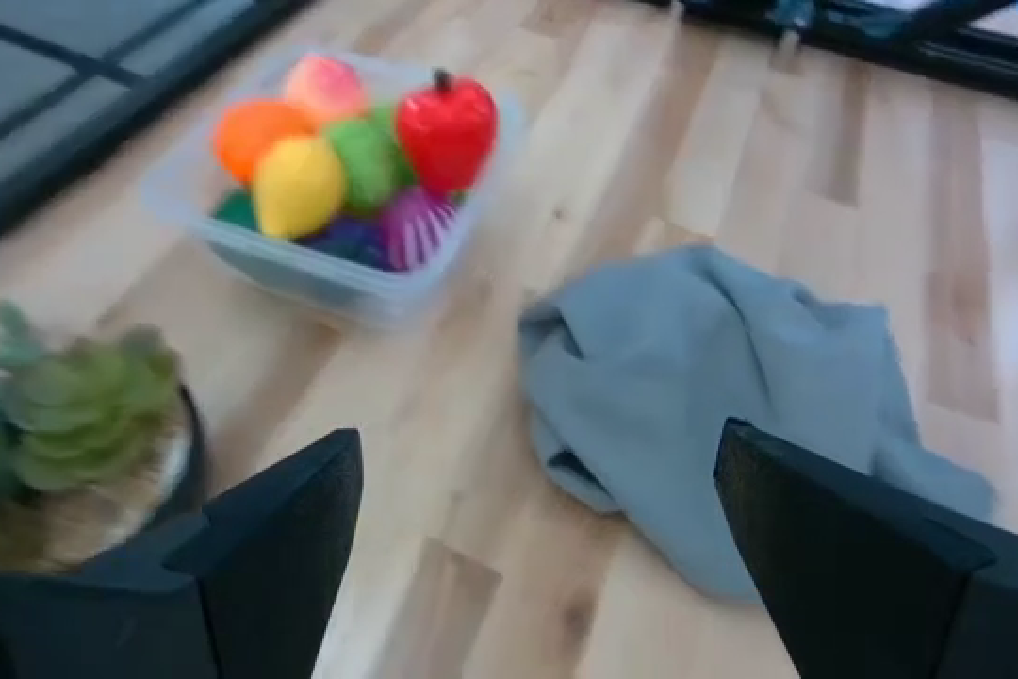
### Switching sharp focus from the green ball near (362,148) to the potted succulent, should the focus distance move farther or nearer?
nearer

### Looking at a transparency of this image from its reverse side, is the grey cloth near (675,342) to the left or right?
left

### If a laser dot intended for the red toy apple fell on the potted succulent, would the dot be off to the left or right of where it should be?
left

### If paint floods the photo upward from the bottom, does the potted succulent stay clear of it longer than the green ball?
no

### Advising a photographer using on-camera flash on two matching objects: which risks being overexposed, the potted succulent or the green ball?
the potted succulent

